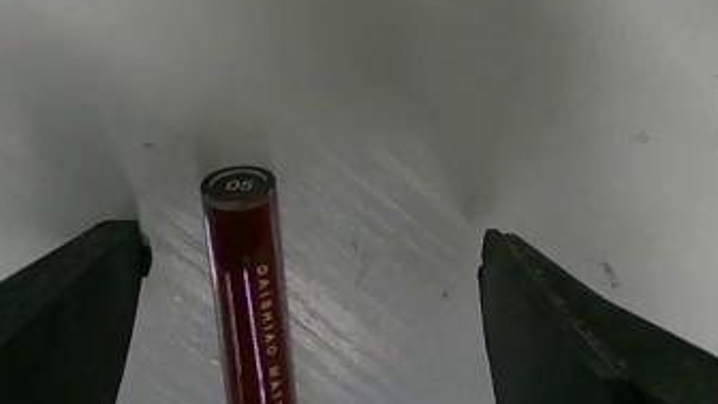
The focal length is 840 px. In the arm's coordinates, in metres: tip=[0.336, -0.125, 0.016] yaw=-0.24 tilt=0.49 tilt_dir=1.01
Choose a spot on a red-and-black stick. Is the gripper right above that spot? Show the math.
Red-and-black stick: at (255, 368)
Where the gripper would land: (299, 230)
Offset right in the image ≈ -0.010 m
Offset up in the image ≈ -0.023 m
Image right, in the arm's axes = (cos(yaw), sin(yaw)) = (cos(-0.24), sin(-0.24)) = (0.971, -0.238)
Image up, in the arm's axes = (-sin(yaw), cos(yaw)) = (0.238, 0.971)
Move = offset right * image right + offset up * image up = -0.010 * (0.971, -0.238) + (-0.023) * (0.238, 0.971) = (-0.015, -0.020) m
Target = tip + move = (0.336, -0.125) + (-0.015, -0.020) = (0.321, -0.145) m
Distance to move = sqrt((-0.015)^2 + (-0.020)^2) = 0.025 m
Lined up (within 0.02 m)? 0.025 >= 0.02, so no
